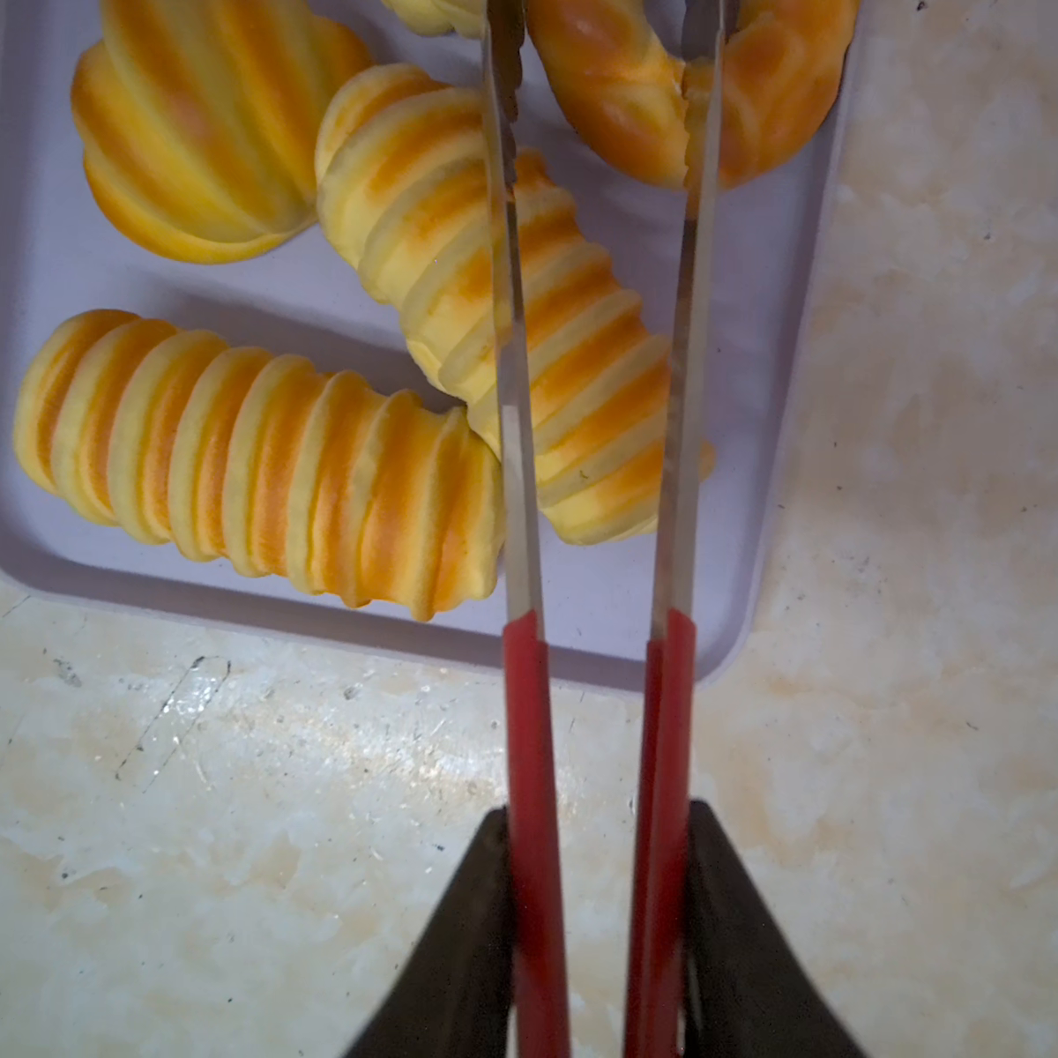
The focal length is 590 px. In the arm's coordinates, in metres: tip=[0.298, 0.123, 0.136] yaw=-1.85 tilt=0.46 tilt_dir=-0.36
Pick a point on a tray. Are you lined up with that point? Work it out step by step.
Tray: at (288, 302)
Where the gripper would land: (590, 855)
Gap right in the image ≈ -0.098 m
Gap up in the image ≈ 0.118 m
Image right, in the arm's axes = (cos(yaw), sin(yaw)) = (cos(-1.85), sin(-1.85)) = (-0.276, -0.961)
Image up, in the arm's axes = (-sin(yaw), cos(yaw)) = (0.961, -0.276)
Move = gap right × image right + gap up × image up = -0.098 × (-0.276, -0.961) + 0.118 × (0.961, -0.276) = (0.140, 0.062) m
New position = tip + move = (0.298, 0.123) + (0.140, 0.062) = (0.438, 0.185) m
Distance to move = √(0.140² + 0.062²) = 0.153 m
Lined up (within 0.02 m)? 0.153 ≥ 0.02, so no
